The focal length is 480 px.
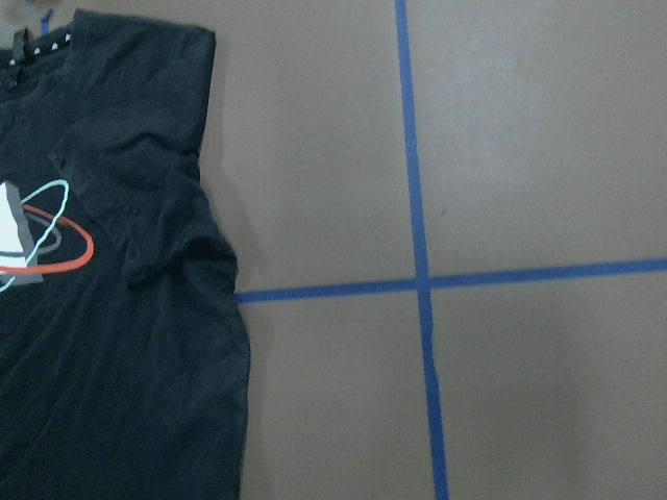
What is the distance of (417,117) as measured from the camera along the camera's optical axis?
0.414 m

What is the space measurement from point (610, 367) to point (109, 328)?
395 millimetres

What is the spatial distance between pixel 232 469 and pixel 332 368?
0.346ft

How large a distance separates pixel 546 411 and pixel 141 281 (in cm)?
33.9

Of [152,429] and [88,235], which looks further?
[88,235]

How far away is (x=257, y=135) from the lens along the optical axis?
44.4cm

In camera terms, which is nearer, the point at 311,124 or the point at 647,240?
the point at 647,240

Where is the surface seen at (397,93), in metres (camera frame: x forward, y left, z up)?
(0.424, -0.055, 0.137)

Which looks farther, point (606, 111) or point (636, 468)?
point (606, 111)

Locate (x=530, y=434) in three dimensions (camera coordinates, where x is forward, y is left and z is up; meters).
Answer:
(0.330, -0.135, -0.128)

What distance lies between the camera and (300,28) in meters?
0.467

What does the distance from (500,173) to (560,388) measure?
0.167 metres

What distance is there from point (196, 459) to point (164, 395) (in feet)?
0.190

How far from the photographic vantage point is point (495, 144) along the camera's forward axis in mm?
392

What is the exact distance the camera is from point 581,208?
0.364m

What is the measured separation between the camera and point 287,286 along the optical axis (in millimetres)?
399

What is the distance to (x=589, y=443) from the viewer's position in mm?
322

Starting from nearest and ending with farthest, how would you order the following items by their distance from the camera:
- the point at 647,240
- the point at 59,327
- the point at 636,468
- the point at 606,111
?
the point at 636,468 → the point at 647,240 → the point at 606,111 → the point at 59,327

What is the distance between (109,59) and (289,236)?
29.0 centimetres

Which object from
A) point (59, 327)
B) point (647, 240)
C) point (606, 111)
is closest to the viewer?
point (647, 240)

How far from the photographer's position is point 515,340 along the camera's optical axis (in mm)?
349

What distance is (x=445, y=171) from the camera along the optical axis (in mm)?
395

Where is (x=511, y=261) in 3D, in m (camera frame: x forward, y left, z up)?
(0.364, -0.133, -0.010)
